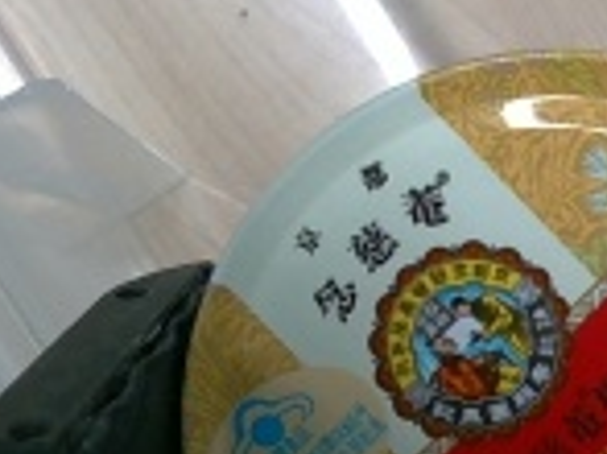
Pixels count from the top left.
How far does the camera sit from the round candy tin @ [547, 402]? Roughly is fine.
7 cm.
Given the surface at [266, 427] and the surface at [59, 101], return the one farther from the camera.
The surface at [59, 101].
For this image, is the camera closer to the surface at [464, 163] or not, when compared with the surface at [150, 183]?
Yes.
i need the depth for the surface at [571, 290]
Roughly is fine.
7 cm.
